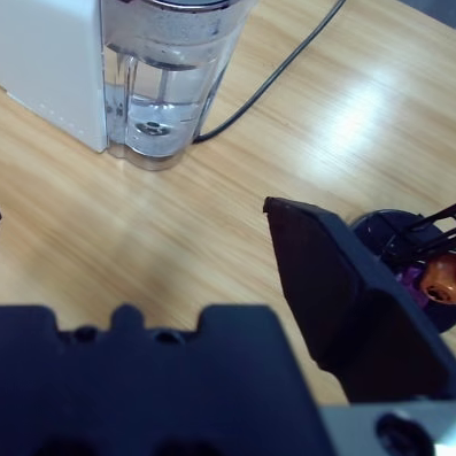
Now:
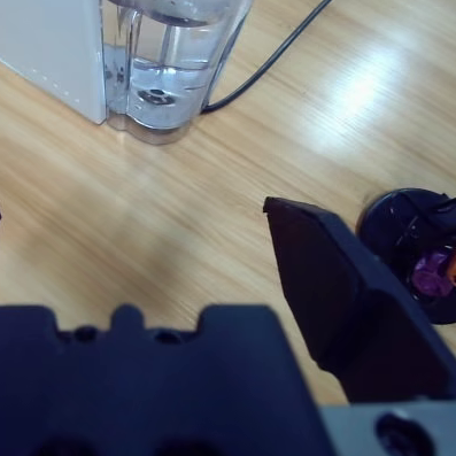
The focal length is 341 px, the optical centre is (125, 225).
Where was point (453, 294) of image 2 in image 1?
[429, 305]
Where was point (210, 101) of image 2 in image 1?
[201, 132]
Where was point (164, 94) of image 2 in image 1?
[159, 126]
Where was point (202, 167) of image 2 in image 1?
[195, 191]
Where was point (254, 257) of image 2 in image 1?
[244, 274]
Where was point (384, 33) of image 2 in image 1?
[361, 70]
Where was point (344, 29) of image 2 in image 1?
[323, 67]
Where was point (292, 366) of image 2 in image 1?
on the gripper
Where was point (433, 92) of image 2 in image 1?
[408, 122]
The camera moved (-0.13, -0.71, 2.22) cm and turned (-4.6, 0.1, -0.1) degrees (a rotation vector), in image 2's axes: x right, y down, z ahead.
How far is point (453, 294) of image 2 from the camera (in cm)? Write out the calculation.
Match in image 1: (429, 305)
Lens distortion: too large to triangulate
Estimated depth ≈ 25.4 cm
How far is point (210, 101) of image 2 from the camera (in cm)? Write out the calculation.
Match in image 1: (201, 132)
Lens distortion: small
Without the rotation = (201, 132) rotated by (4.6, -0.1, 0.1) degrees = (203, 102)
Disparity in x = 203 - 210 = -7 px, too small to triangulate
Estimated depth ≈ 31.5 cm
